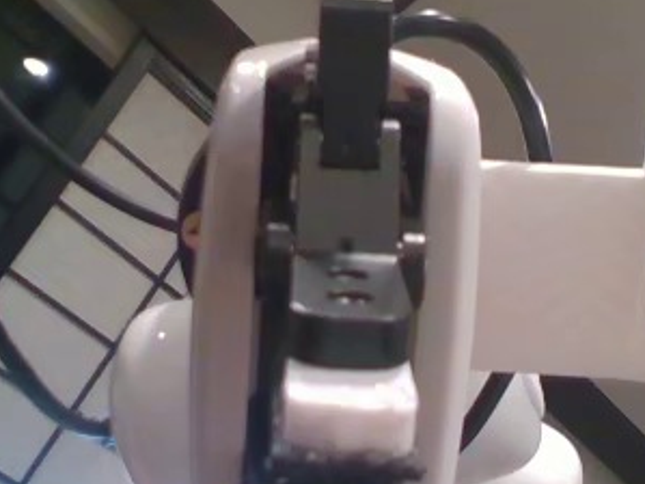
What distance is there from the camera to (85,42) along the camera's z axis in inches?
130.23

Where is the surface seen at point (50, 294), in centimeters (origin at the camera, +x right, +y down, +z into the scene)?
(-67.9, 13.3, 331.3)

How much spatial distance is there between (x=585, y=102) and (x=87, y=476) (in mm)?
1420

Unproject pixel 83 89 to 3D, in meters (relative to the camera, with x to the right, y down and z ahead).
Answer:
(-0.610, -0.386, 3.411)

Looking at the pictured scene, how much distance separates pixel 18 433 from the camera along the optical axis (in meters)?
3.126

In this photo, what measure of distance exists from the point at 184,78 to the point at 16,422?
952mm

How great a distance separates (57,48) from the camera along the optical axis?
133.57 inches

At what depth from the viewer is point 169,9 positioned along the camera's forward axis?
314.6 centimetres

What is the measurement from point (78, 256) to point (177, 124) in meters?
0.419

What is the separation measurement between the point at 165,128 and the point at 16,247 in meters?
0.474

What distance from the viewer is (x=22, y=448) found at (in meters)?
3.121

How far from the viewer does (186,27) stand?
315.5cm

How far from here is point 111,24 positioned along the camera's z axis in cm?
330.6

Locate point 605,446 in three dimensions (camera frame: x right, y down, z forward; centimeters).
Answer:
(76.1, 54.9, 350.5)

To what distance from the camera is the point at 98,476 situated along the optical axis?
3065 mm

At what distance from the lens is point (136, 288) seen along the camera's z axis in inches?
135.04
